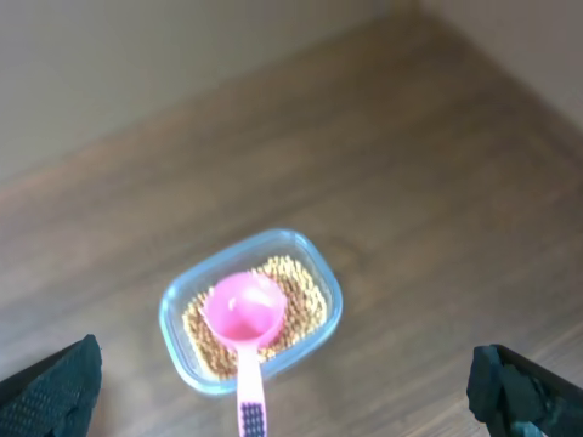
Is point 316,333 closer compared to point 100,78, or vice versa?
point 316,333

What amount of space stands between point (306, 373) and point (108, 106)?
0.43 meters

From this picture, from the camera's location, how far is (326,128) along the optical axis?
0.54m

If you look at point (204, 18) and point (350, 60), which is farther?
point (350, 60)

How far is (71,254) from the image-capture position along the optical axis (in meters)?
0.48

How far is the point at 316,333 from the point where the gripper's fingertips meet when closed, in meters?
0.26

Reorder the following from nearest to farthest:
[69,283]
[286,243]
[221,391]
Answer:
[221,391] < [286,243] < [69,283]

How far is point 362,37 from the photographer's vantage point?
0.63 meters

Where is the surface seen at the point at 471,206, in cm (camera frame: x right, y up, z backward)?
(21.5, 1.4, -46.9)

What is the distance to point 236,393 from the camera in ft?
1.28

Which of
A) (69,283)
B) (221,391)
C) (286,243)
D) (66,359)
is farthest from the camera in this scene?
(69,283)

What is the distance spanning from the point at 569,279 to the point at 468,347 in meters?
0.14

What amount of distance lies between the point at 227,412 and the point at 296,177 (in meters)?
0.28

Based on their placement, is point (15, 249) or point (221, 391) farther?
point (15, 249)

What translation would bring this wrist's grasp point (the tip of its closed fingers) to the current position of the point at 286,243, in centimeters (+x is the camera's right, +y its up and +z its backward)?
(-0.5, 1.0, -29.9)

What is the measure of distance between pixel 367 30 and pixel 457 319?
0.47 metres

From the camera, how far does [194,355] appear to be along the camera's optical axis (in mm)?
363

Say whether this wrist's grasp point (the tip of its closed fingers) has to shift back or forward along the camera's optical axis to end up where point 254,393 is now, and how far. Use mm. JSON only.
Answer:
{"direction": "forward", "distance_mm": 215}

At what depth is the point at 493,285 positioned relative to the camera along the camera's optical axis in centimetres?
42.2

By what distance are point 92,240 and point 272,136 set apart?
0.27 metres

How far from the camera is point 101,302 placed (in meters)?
0.45

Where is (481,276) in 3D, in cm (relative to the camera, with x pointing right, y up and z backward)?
(20.7, -6.3, -42.8)

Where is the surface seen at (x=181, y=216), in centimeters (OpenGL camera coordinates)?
(-13.7, 0.2, -49.2)

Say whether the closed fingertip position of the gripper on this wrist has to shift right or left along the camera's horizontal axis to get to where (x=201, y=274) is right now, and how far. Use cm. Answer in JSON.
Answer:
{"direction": "left", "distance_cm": 8.6}

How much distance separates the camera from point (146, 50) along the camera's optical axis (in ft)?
1.64

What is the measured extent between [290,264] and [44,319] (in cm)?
28.8

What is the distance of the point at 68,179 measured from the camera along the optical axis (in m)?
0.53
